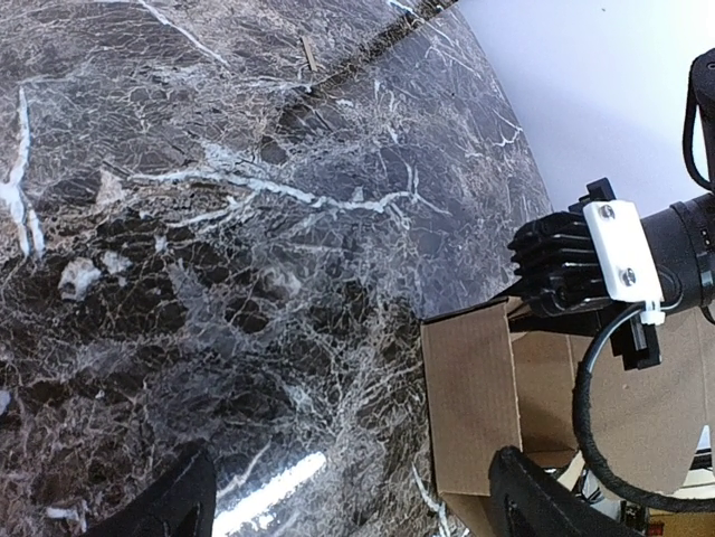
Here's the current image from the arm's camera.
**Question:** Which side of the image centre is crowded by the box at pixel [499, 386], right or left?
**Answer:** Right

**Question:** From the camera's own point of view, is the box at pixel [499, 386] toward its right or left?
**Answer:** Right

